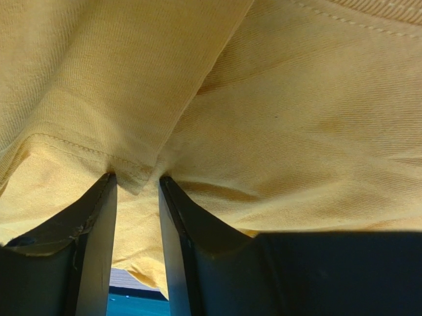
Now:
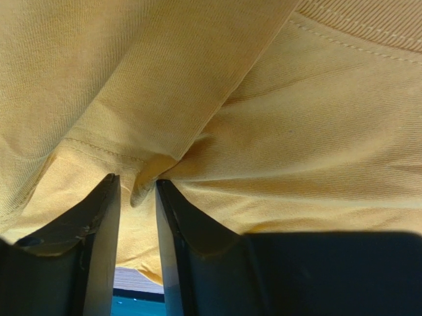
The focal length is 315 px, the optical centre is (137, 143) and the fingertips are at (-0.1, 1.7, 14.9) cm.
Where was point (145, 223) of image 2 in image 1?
[135, 223]
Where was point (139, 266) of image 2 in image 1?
[129, 267]
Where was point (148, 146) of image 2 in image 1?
[126, 139]
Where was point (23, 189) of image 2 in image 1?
out of view
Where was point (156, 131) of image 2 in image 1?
[131, 122]
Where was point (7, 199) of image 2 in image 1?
out of view
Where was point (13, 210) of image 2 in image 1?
out of view
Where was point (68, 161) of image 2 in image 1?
[43, 158]
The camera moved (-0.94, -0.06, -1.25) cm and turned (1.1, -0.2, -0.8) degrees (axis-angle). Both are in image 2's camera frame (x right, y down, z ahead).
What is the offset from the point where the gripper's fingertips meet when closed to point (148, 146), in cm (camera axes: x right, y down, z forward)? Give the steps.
In image 1: (126, 139)
Lens distortion: small
With the camera's turn undone = (126, 139) rotated by (-1.1, 0.2, 0.8) degrees = (127, 145)
Parallax in x = 127 - 148 = -21 px
Pixels from centre = 127 - 137 = -10 px
Depth = (focal length × move right - pixels from centre × move ahead) / parallax = (315 × (-0.94) - (-10) × (-1.25)) / (-21) = (-296.1 - 12.5) / (-21) = -308.6 / (-21) = 14.7 cm
Right of the camera = (x - centre x) × depth / focal length = (148 - 137) × 14.7 / 315 = 0.5 cm
Down from the camera = (y - centre y) × depth / focal length = (146 - 143) × 14.7 / 315 = 0.1 cm
From the fingertips = (right, down, depth) - fingertips = (0.5, 0.1, 14.7) - (-0.1, 1.7, 14.9) = (0.6, -1.6, -0.2) cm
Between the fingers? maybe
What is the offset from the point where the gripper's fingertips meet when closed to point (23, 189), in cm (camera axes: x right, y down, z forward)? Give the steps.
In image 1: out of view, so can't triangulate
Estimated depth ≈ 13.2 cm
Right of the camera = (x - centre x) × depth / focal length = (23 - 137) × 13.2 / 315 = -4.8 cm
Down from the camera = (y - centre y) × depth / focal length = (189 - 143) × 13.2 / 315 = 1.9 cm
From the fingertips = (right, down, depth) - fingertips = (-4.8, 1.9, 13.2) - (-0.1, 1.7, 14.9) = (-4.7, 0.2, -1.7) cm
Between the fingers? maybe
